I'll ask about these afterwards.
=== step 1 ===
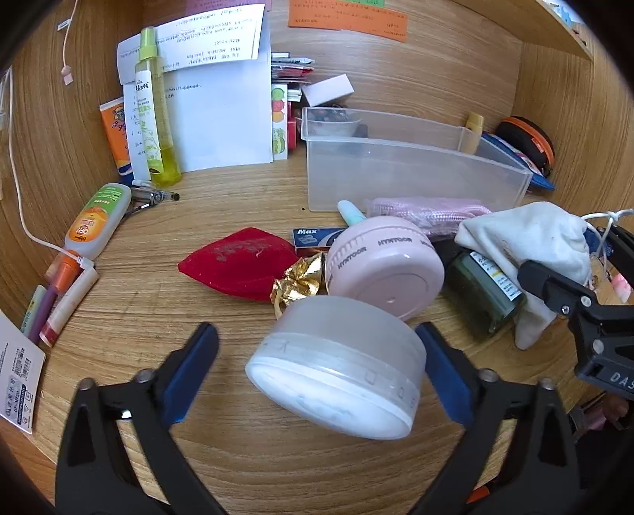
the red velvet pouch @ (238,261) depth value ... 14.4 centimeters.
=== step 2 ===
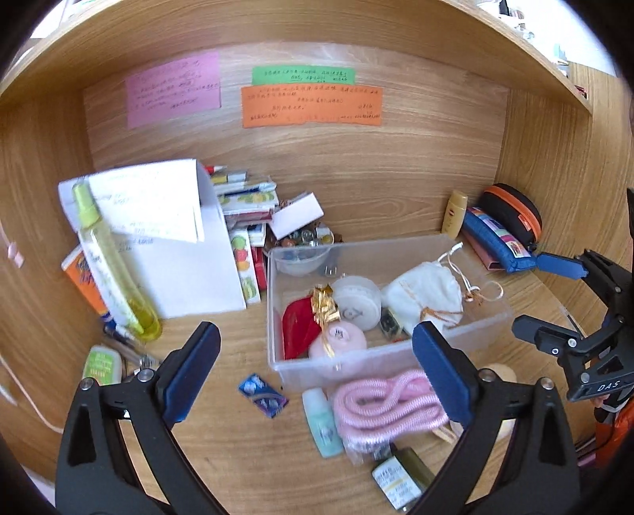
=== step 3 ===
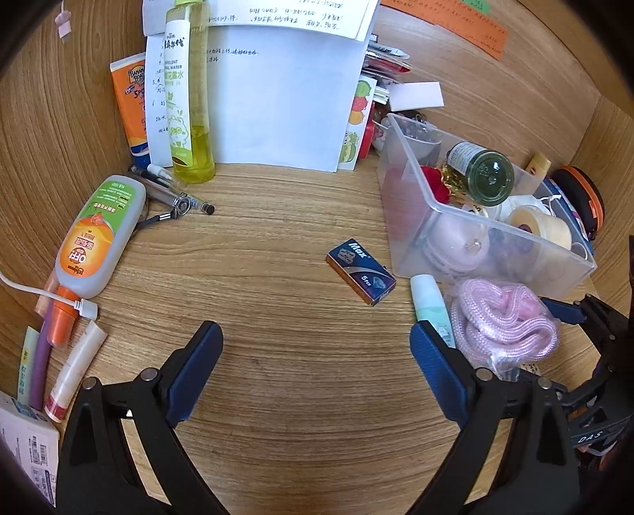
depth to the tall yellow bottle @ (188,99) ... 14.8 centimeters.
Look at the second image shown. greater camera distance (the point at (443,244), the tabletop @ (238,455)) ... The point at (443,244).
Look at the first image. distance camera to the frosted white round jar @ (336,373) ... 6.1 centimeters.
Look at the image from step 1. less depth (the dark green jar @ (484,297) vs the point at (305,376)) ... The point at (305,376).
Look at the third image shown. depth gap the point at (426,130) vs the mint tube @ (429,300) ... 7.2 centimeters.
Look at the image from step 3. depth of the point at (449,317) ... 15.1 centimeters.
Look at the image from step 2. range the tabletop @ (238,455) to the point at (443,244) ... 37.2 centimeters.
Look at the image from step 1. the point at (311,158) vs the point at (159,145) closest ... The point at (311,158).
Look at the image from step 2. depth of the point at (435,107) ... 33.0 centimeters.
